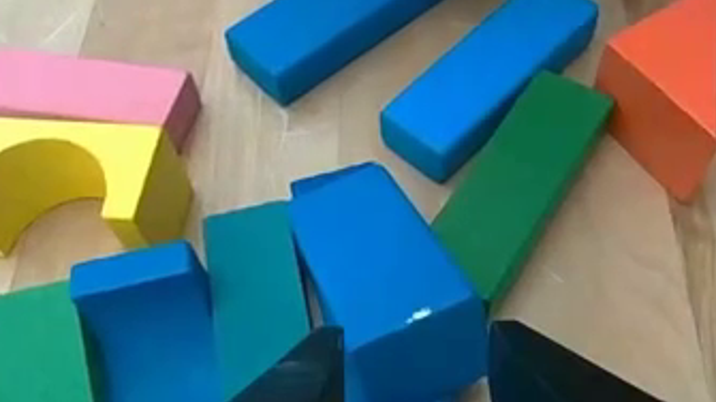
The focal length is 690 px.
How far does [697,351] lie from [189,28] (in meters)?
0.187

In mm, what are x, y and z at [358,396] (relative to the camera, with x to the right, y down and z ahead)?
(0, 42, 147)

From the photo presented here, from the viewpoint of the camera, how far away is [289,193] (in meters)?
0.203

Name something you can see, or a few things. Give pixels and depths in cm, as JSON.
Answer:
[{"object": "yellow arch", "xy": [56, 187], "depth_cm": 19.9}, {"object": "tilted blue block", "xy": [387, 291], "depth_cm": 14.6}, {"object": "pink block", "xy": [78, 86], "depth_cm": 21.1}]

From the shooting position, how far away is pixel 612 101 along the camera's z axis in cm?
19.6

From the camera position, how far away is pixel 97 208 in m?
0.205

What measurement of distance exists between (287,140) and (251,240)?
4.6 centimetres

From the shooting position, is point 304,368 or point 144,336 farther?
point 144,336

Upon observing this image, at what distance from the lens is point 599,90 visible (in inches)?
7.83

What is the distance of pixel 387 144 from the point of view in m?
0.207

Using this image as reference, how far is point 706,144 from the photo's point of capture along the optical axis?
17.3 centimetres

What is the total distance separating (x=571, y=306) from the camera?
0.177 metres

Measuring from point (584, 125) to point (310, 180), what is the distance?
77mm

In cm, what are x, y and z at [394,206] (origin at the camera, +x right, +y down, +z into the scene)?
(0.9, 0.1, 16.8)

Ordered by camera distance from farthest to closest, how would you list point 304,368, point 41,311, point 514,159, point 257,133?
point 257,133, point 514,159, point 41,311, point 304,368

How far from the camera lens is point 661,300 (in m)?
0.176

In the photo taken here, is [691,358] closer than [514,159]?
Yes

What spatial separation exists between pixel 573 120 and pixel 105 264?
12.9 cm
